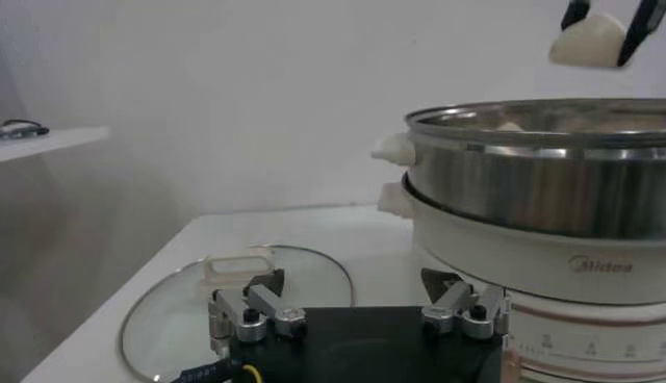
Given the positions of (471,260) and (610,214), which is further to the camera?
(471,260)

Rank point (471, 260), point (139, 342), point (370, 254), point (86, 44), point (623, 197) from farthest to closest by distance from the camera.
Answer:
point (86, 44) → point (370, 254) → point (139, 342) → point (471, 260) → point (623, 197)

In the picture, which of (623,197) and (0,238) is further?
(0,238)

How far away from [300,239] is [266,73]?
332mm

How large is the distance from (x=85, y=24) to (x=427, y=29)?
0.650 meters

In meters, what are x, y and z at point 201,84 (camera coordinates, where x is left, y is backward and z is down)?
(0.269, -0.678, -0.219)

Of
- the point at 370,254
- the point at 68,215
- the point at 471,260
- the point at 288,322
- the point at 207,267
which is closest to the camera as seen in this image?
the point at 288,322

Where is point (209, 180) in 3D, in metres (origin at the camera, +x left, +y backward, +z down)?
(0.275, -0.740, -0.031)

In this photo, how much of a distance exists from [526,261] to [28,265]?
3.413 feet

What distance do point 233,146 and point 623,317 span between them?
661 mm

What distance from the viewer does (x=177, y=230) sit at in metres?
0.777

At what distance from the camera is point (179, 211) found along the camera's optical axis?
763 millimetres

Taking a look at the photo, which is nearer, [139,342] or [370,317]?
[370,317]

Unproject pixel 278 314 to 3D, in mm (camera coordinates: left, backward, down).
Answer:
(27, -158, 55)

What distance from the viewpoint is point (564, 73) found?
65.9 cm

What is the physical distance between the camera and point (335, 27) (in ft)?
2.108

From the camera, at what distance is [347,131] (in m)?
0.705

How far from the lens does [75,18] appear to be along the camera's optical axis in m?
0.644

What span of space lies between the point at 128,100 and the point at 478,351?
30.46 inches

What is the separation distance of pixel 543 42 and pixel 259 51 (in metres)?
0.542

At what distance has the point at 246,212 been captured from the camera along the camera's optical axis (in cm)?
75.4

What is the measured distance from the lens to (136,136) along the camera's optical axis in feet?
2.333

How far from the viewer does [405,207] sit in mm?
363
